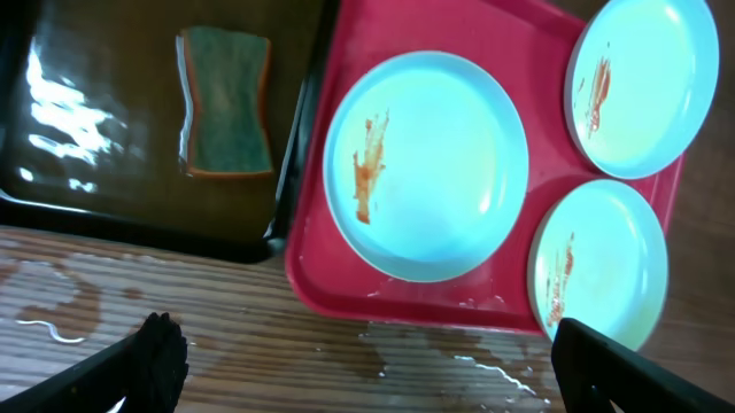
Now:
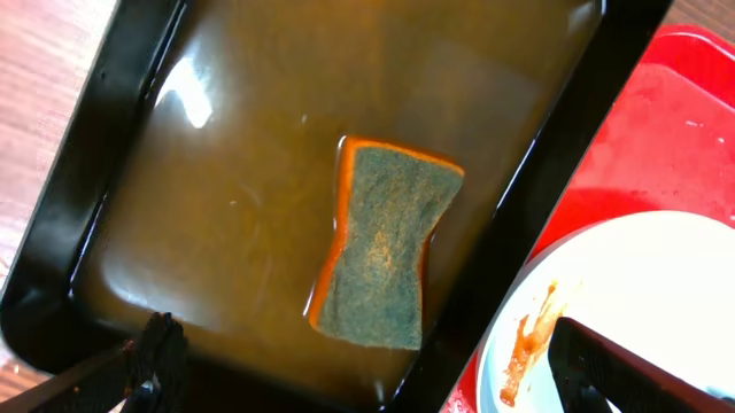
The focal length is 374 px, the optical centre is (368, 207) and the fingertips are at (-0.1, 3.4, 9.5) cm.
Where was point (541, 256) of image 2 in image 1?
[350, 92]
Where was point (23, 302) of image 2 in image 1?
out of view
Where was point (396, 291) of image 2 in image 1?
[242, 129]
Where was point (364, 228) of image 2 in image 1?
[206, 87]
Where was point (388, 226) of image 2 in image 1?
[222, 82]
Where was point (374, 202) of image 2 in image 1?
[207, 66]
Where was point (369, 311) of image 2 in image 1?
[225, 146]
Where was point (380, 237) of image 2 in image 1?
[218, 90]
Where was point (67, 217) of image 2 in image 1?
out of view
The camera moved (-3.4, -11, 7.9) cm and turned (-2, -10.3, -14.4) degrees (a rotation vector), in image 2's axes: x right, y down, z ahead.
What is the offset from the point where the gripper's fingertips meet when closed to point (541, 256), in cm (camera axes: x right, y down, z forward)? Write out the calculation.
Match in image 1: (350, 92)
Lens distortion: small
Corrected for the turn = (350, 92) rotated by (2, 10.3, 14.4) degrees = (449, 84)
Shift in y = 84 − 256 = -172 px
Pixels from centre = 84 − 207 = -123 px
Depth = (focal length × move down − pixels from centre × move ahead) / shift = (374 × (-11) − (-123) × 7.9) / (-172) = (-4114 − (-971.7)) / (-172) = -3142.3 / (-172) = 18.3 cm
Right of the camera = (x − centre x) × depth / focal length = (541 − 368) × 18.3 / 374 = 8.5 cm
Down from the camera = (y − centre y) × depth / focal length = (256 − 207) × 18.3 / 374 = 2.4 cm
From the fingertips = (right, down, depth) − fingertips = (8.5, 2.4, 18.3) − (-0.1, 3.4, 9.5) = (8.6, -1.0, 8.8) cm
Between the fingers? no
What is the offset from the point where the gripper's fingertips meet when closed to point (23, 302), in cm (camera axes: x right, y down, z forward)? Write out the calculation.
Match in image 1: out of view, so can't triangulate
Estimated depth ≈ 14.7 cm
Right of the camera ≈ -13.7 cm
Down from the camera ≈ 3.8 cm
From the fingertips = (right, down, depth) − fingertips = (-13.7, 3.8, 14.7) − (-0.1, 3.4, 9.5) = (-13.6, 0.4, 5.2) cm
Between the fingers? no
